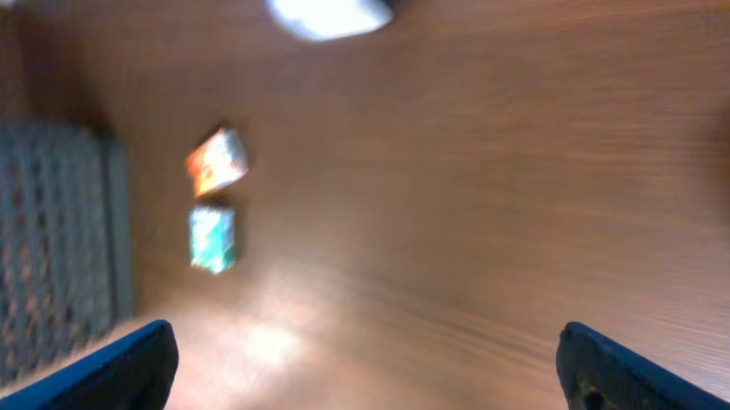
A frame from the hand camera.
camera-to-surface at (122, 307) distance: 24.9 inches.
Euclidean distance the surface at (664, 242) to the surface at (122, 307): 29.1 inches.
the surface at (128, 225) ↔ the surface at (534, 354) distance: 24.9 inches.
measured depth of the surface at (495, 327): 12.7 inches.
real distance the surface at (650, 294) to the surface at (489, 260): 4.4 inches.
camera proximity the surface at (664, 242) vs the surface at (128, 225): The surface at (664, 242).
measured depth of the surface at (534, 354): 12.1 inches.
